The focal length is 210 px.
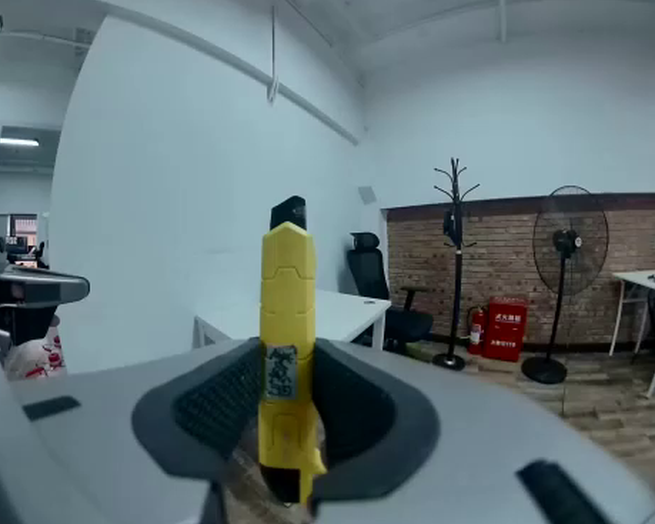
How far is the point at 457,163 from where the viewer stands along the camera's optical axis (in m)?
1.72

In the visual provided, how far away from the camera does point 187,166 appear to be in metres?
0.79

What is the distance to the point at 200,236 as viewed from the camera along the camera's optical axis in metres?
0.89

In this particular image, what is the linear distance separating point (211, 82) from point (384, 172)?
1944 millimetres

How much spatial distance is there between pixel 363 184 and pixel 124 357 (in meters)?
2.36

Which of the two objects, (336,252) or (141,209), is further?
(336,252)

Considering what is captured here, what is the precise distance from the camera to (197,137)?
0.81m

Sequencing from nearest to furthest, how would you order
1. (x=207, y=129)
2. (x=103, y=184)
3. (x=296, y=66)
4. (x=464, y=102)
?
(x=103, y=184) < (x=207, y=129) < (x=296, y=66) < (x=464, y=102)

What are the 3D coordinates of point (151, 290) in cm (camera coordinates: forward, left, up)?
(72.0, 71.9, -14.2)

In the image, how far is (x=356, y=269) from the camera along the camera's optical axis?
1.84 m

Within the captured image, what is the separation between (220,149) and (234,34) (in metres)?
0.80

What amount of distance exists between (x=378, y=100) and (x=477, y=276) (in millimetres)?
2247

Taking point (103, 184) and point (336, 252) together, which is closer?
point (103, 184)

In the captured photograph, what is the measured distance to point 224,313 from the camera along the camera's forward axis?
37.16 inches

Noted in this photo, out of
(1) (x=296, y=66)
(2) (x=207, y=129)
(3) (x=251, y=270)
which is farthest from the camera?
(1) (x=296, y=66)

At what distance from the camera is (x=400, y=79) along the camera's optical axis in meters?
2.01

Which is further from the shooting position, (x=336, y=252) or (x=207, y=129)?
(x=336, y=252)

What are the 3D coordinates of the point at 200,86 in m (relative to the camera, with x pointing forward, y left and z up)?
(0.761, 0.626, 0.901)

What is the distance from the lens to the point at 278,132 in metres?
1.26

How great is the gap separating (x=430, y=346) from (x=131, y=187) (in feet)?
9.05

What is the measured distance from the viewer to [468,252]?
2.08m

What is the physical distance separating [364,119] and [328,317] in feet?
7.96

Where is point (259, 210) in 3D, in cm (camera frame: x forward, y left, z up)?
(117.5, 39.3, 29.6)
